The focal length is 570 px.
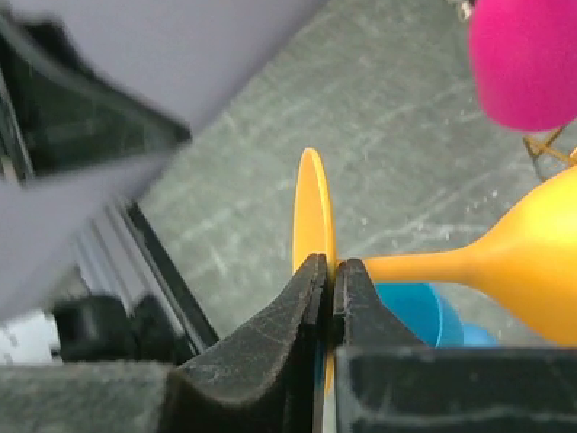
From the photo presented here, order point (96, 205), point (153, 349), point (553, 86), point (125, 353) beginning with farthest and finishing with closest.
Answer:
point (96, 205) → point (153, 349) → point (125, 353) → point (553, 86)

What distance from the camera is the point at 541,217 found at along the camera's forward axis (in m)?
0.173

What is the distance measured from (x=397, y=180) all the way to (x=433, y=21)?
0.726 ft

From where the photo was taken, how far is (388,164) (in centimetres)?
63.8

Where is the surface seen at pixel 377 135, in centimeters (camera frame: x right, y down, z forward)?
(10.5, -9.5, 66.4)

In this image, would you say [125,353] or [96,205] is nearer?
[125,353]

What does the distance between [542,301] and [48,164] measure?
11.10 inches

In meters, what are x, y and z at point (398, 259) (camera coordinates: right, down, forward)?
(0.035, 0.013, 0.176)

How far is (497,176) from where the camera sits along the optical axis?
1.832 ft

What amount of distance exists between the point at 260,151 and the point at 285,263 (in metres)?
0.171

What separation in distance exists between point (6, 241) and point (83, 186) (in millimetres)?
126

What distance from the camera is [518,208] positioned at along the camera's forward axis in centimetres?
18.3

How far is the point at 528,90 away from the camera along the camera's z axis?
33.8 cm

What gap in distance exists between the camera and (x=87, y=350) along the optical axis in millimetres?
572

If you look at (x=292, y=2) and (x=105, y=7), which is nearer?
(x=105, y=7)

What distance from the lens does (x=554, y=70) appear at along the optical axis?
0.323 metres

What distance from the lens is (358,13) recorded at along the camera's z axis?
764 millimetres

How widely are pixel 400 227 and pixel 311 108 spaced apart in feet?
0.741

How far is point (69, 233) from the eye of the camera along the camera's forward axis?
884mm

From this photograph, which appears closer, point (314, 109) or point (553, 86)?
point (553, 86)

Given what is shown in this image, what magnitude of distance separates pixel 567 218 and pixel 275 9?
0.723 metres

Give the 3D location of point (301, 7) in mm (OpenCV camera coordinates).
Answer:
(20, -308, 836)

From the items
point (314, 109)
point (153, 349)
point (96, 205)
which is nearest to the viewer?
point (153, 349)
